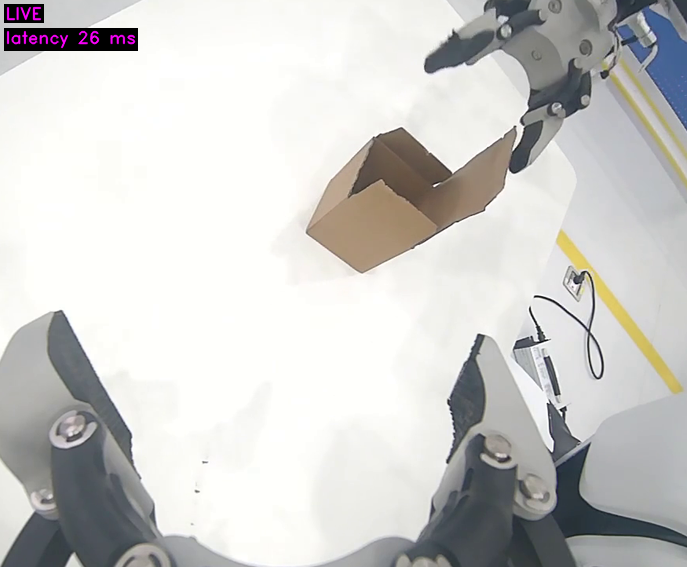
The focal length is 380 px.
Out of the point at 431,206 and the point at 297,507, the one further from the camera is the point at 431,206.
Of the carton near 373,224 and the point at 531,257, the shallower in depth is the carton near 373,224.
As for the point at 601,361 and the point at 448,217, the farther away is the point at 601,361.
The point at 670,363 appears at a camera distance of 202.5 cm.
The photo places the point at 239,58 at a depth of 41.8 cm.
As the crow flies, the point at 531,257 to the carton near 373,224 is 36.2 cm.
